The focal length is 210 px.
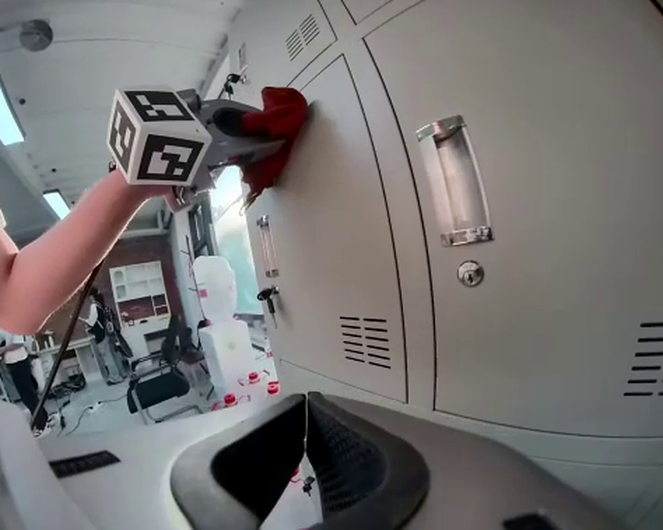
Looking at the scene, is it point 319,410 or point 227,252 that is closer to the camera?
point 319,410

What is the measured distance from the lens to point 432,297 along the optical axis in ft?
0.61

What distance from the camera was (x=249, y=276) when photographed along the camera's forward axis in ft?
6.90

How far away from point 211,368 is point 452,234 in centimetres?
166.4

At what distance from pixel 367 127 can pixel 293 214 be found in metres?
0.15

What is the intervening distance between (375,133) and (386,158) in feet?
0.10

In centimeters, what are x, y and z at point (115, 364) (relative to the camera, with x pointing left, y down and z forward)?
(331.3, 146.1, 206.4)

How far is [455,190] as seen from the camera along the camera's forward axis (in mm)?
161

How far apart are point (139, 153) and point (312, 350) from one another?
31.7 cm

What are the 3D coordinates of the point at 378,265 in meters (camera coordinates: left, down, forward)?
(-0.048, 0.000, 0.218)

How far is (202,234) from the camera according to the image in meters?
2.95

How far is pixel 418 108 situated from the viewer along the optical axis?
0.547 feet

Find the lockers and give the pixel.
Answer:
[532, 209]

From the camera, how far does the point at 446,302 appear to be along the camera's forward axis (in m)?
0.17

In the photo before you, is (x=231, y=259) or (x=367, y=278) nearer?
(x=367, y=278)

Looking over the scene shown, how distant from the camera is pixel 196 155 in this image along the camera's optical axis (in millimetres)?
165

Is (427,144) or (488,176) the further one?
(427,144)

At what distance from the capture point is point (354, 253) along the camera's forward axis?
237 mm
